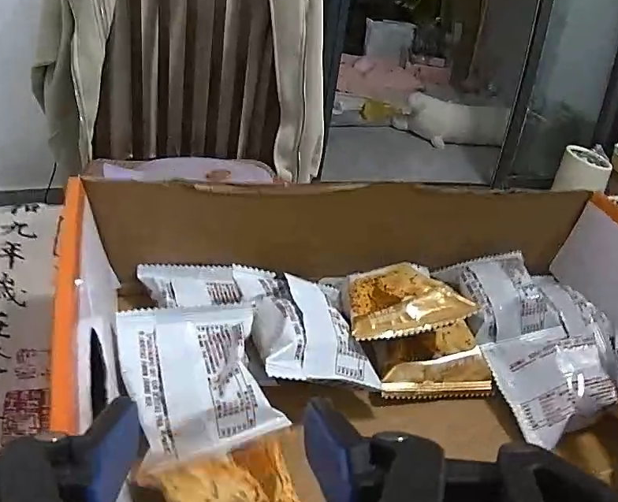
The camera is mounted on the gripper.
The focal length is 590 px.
Please verify whether the lens is less than 100 centimeters from the spot at (564, 164). Answer in JSON. Answer: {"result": false}
From the camera, how far is the spot at (310, 300)? Give it in centimeters. Answer in JSON. Answer: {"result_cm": 26.9}
Is it the spot at (526, 99) or the spot at (83, 500) that's farther from the camera? Answer in JSON. Answer: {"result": "spot at (526, 99)"}
